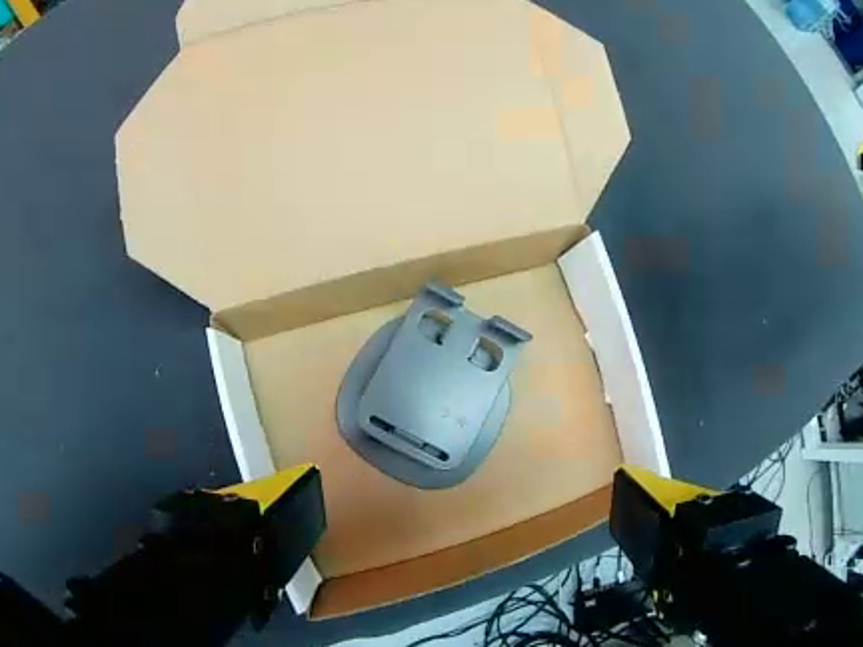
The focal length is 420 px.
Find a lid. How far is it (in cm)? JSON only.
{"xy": [366, 110], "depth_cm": 17.2}
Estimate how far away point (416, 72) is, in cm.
17.5
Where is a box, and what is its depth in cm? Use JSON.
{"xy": [614, 350], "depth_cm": 20.9}
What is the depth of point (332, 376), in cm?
20.6
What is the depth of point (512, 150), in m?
0.190
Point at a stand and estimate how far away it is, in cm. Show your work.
Location: (430, 402)
Edges: (359, 350), (501, 428)
Size in pixels = sqrt((501 - 359)**2 + (428 - 350)**2) = 162 px
Actual size ~ 8.2 cm
Depth = focal length * actual size / size in pixels = 420 * 8.2 / 162 = 21.3 cm
